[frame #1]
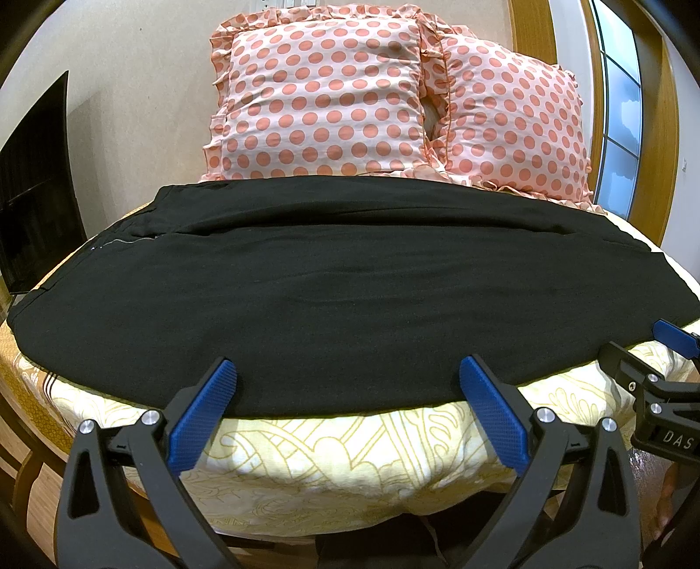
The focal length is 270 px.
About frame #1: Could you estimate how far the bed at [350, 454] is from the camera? 8.5 cm
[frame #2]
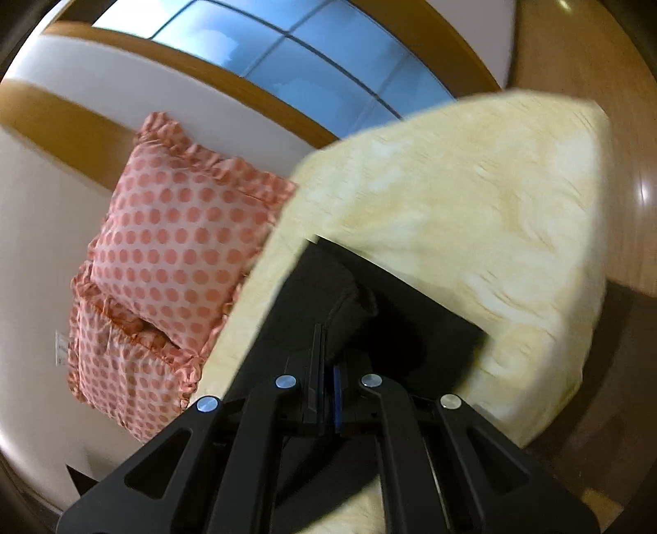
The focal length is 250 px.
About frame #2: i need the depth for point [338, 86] 85.8 cm
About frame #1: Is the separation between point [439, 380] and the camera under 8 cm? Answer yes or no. no
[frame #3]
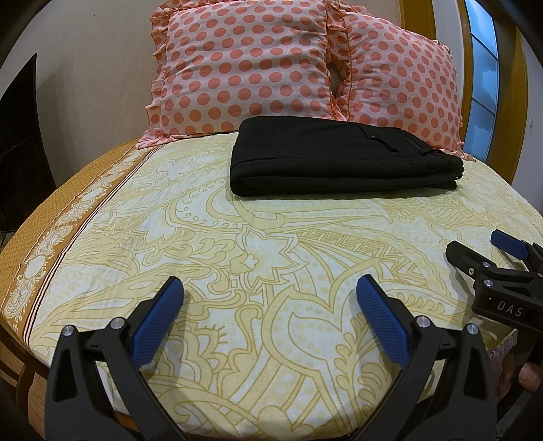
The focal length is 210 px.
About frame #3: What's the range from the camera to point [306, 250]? 14.0 cm
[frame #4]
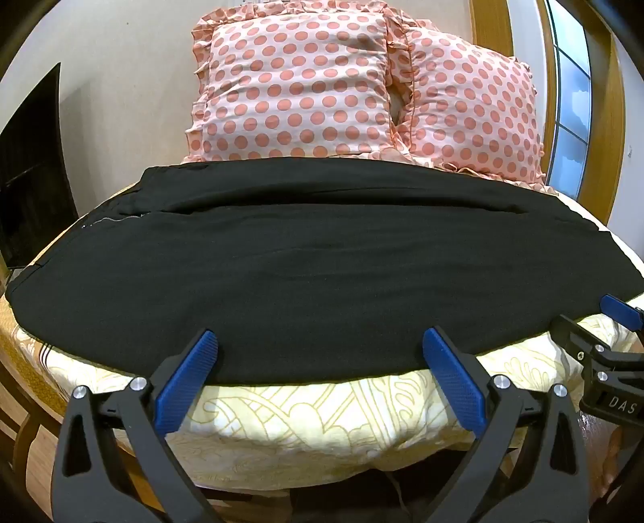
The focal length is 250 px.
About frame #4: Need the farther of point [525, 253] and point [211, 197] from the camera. point [211, 197]
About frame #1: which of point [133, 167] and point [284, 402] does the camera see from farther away point [133, 167]
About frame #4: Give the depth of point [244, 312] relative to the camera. 12.7 cm
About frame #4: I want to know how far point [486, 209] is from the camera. 25.7 cm
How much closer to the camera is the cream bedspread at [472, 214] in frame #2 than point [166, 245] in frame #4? 7.9 cm
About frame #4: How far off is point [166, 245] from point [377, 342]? 18.6 cm
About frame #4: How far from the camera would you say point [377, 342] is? 11.3 cm
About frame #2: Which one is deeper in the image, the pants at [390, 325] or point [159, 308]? point [159, 308]
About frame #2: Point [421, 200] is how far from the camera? 14.3 cm
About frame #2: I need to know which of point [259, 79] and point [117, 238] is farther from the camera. point [259, 79]
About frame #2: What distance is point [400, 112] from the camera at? 97.6 cm
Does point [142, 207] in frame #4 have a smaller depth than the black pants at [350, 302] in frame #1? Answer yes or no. no
